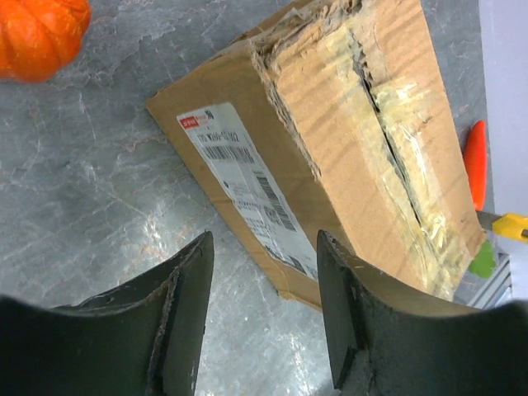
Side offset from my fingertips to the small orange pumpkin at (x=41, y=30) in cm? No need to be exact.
10 to the left
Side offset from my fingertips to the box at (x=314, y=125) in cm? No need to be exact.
2 to the right
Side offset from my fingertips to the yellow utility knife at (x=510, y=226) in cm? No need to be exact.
18 to the right
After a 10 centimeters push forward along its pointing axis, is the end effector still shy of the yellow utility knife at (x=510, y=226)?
no
